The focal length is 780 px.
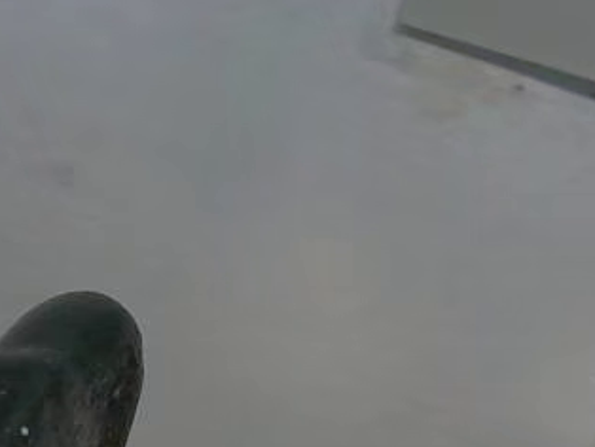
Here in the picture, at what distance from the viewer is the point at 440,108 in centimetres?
51.4

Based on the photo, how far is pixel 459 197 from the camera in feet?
1.77

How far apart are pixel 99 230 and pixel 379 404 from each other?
25.0 centimetres

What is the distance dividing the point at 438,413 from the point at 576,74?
0.905 ft

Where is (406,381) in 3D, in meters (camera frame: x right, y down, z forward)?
(0.085, 0.123, 0.591)

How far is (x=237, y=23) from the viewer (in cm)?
49.1

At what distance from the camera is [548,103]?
20.31 inches

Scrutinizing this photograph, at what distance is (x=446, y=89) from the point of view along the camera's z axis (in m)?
0.51

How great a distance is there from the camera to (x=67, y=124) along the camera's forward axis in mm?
509

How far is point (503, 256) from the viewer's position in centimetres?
55.6

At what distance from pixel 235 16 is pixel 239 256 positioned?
16.2 cm

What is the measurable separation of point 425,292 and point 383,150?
113 millimetres

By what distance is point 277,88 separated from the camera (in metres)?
0.51

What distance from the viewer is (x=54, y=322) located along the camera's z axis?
0.09 meters

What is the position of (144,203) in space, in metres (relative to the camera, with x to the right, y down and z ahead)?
(-0.102, -0.013, 0.530)

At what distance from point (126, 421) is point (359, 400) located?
515 millimetres

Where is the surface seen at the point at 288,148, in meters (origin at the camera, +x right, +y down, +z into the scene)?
(-0.004, -0.049, 0.520)

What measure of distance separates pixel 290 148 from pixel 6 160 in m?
0.19
